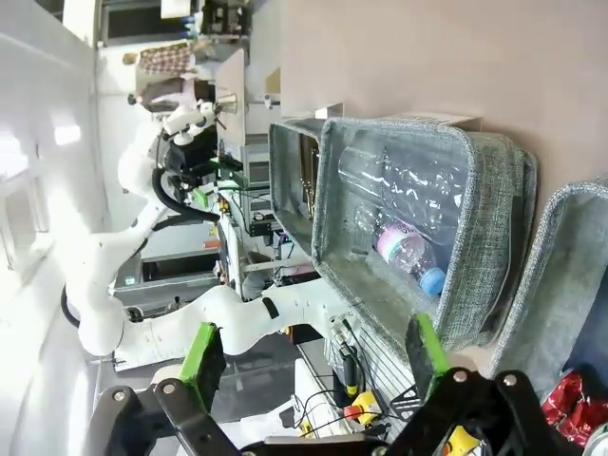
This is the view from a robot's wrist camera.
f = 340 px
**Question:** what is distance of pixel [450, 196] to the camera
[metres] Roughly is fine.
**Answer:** 0.4 m.

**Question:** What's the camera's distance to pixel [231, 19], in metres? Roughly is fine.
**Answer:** 4.0 m.

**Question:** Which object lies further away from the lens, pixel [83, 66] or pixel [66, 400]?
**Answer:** Pixel [83, 66].

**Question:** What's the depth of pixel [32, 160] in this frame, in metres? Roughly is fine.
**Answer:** 2.4 m.

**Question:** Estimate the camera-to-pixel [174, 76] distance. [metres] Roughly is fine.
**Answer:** 4.2 m.

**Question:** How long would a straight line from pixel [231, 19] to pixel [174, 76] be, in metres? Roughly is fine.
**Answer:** 1.1 m.

